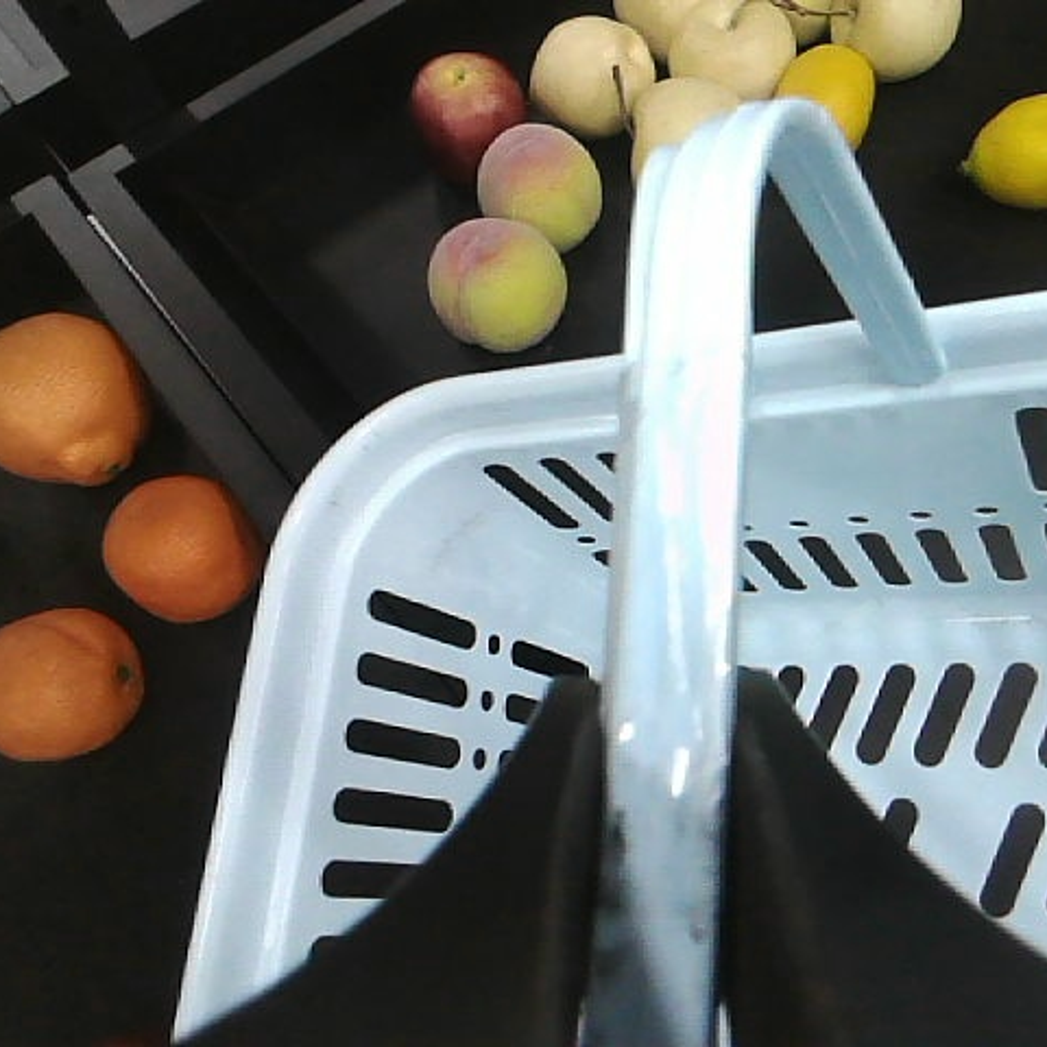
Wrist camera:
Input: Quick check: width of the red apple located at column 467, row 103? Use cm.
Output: approx. 6.7 cm
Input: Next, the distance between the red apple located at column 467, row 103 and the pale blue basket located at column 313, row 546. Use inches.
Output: approx. 19.0 in
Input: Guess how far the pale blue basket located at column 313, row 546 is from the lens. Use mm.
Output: approx. 262 mm
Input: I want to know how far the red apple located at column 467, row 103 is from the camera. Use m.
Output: approx. 0.674 m
